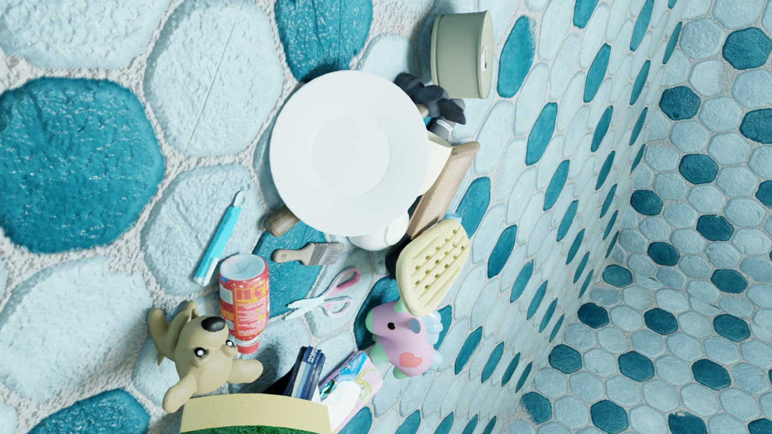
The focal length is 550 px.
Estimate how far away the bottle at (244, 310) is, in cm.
71.2
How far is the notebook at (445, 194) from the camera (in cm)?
99.3
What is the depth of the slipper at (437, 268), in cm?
95.7
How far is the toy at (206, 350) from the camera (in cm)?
62.8
